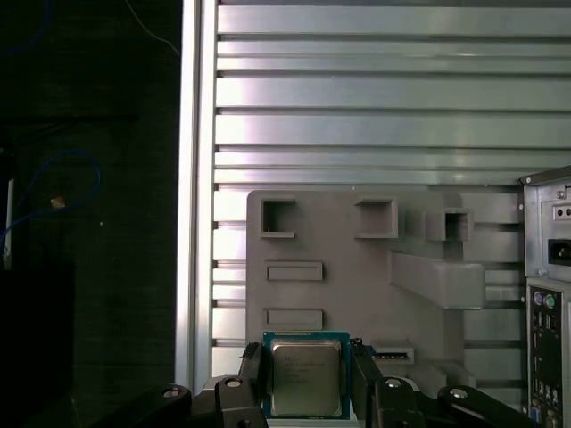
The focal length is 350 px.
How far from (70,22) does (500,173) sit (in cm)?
148.8

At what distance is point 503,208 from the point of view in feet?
1.19

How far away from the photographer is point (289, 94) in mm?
369

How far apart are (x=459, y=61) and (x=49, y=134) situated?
1.34 meters

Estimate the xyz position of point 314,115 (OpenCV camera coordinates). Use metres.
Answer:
(0.030, -0.107, 0.368)

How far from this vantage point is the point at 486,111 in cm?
36.7

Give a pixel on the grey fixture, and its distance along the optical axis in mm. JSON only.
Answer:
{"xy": [349, 282], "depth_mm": 353}

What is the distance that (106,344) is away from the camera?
3.915 ft

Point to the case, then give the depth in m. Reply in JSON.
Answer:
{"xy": [547, 267], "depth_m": 0.339}

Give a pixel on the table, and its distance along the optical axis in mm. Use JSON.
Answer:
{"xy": [358, 89], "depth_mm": 369}

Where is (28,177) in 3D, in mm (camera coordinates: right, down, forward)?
(-898, -141, 1220)

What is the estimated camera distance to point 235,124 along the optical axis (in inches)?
14.53

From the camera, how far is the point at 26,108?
4.054ft

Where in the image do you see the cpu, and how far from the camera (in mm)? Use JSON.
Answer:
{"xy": [304, 374], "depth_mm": 146}

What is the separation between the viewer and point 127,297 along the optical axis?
3.948 feet

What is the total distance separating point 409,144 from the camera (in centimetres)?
36.6

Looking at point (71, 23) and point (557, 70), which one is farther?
point (71, 23)

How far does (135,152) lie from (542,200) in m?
1.20

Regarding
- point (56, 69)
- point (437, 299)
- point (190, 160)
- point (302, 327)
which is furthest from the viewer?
point (56, 69)

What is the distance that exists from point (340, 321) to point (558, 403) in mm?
201

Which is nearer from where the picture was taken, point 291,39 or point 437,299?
point 437,299
